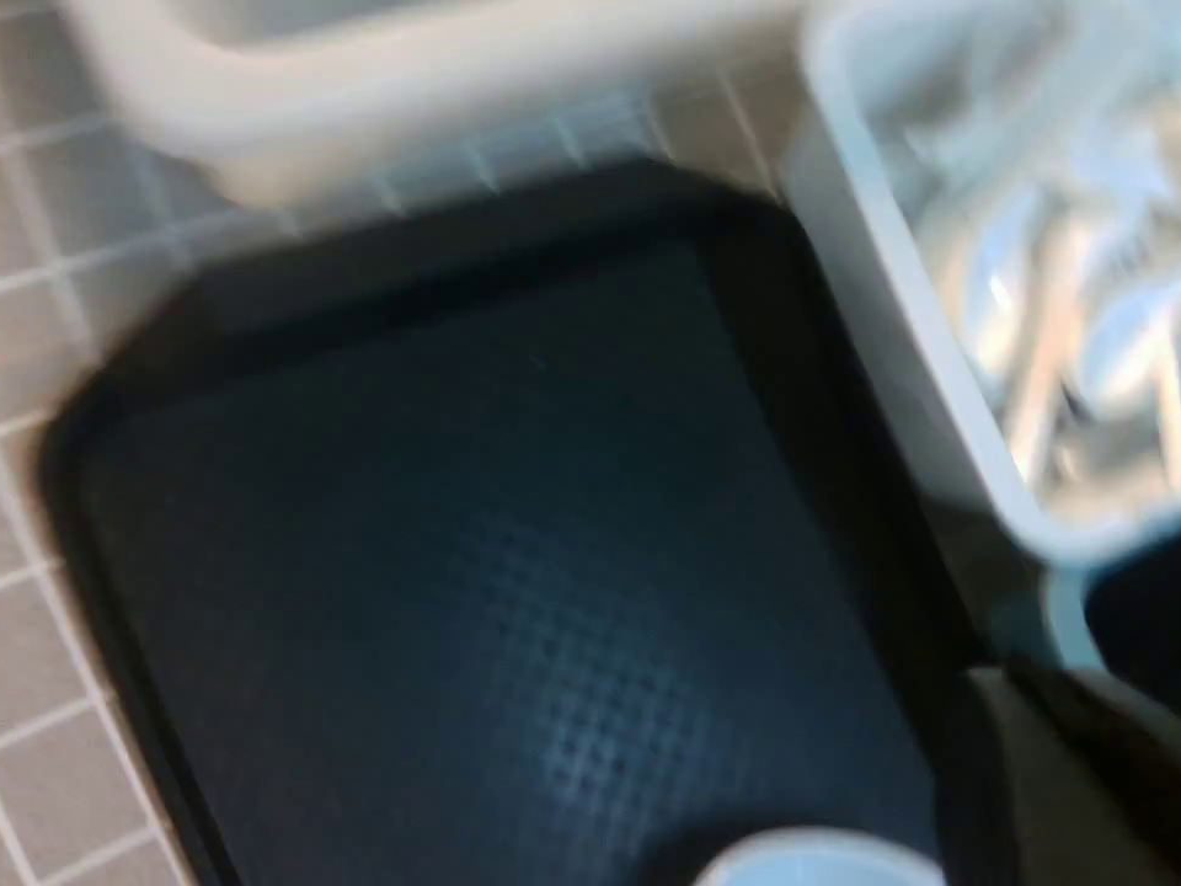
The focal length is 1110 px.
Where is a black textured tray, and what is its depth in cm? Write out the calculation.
Pixel: (496, 543)
Edge pixels: (113, 674), (903, 477)
Size in the image = sqrt((903 - 113)**2 + (674 - 477)**2) = 814 px
Real size ~ 31.6 cm
Depth = focal length * real size / size in the image = 1110 * 31.6 / 814 = 43.1 cm
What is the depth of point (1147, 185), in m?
0.42
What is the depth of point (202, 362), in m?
0.39
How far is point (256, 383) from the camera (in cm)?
40.6
